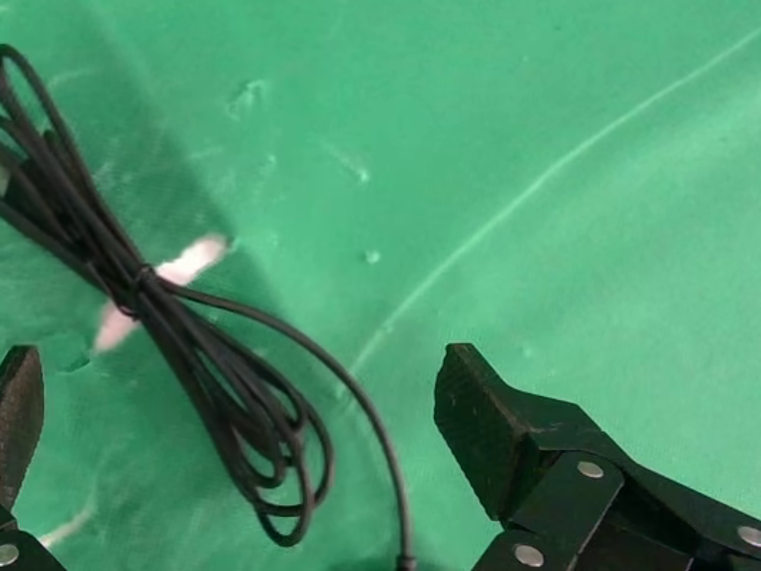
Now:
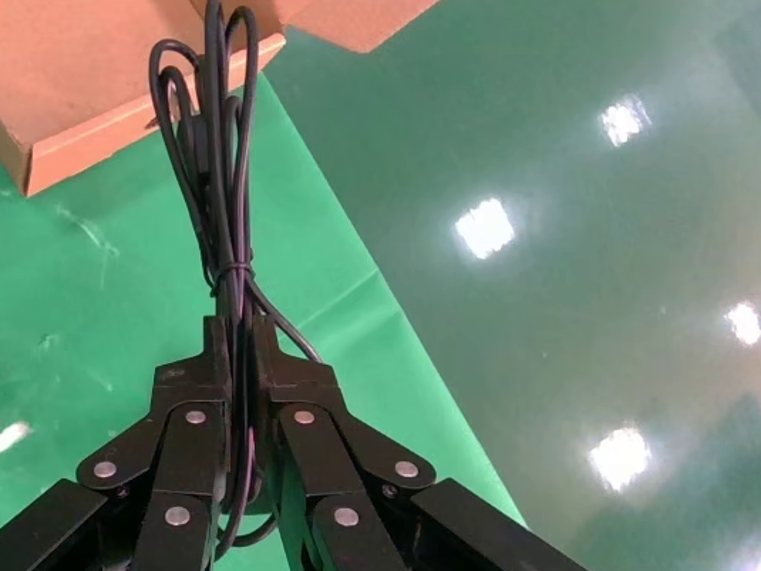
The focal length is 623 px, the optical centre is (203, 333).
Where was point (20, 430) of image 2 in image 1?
[210, 252]
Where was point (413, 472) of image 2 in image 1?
on the gripper
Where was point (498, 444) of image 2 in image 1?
out of view
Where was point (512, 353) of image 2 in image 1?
out of view
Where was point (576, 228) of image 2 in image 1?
out of view
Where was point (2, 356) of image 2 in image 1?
[172, 120]
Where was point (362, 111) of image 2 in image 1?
out of view
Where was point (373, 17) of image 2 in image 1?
out of view
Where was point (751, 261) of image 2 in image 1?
out of view
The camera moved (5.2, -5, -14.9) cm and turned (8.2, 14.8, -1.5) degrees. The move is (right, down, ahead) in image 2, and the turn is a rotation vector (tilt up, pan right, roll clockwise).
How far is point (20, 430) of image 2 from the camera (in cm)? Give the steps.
Same point in image 1: (210, 252)
Lens distortion: small
Without the rotation = (210, 252) rotated by (-8.2, -14.8, 1.5) degrees = (47, 339)
Disparity in y = 339 - 430 = -91 px
Pixels from centre = 339 - 333 = 6 px
Depth = (focal length * move down - pixels from centre * move ahead) / disparity = (623 * (-5) - 6 * (-14.9)) / (-91) = (-3115 - (-89.4)) / (-91) = -3025.6 / (-91) = 33.2 cm
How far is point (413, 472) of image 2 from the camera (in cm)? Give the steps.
Same point in image 1: it moves with the camera, so can't triangulate
Estimated depth ~ 10.1 cm
